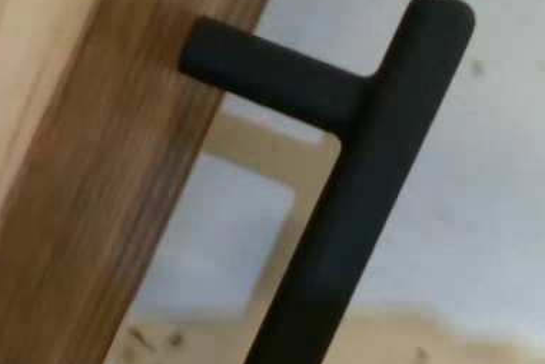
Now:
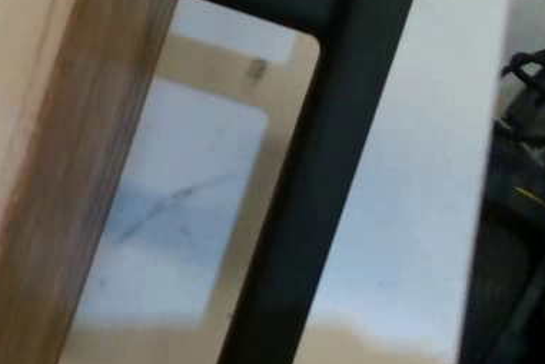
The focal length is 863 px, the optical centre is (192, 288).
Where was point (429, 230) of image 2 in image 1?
out of view
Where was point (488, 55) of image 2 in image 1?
out of view
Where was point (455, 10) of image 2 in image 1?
out of view
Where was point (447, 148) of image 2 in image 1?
out of view
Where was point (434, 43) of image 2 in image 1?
out of view
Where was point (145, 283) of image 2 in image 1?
out of view
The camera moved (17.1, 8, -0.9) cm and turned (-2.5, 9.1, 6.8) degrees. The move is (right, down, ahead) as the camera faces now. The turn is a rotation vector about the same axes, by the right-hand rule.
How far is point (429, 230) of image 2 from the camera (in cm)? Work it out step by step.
Match in image 1: out of view, so can't triangulate
Estimated depth ≈ 24.9 cm
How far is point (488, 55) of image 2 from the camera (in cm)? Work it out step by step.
Match in image 1: out of view, so can't triangulate
Estimated depth ≈ 25.2 cm
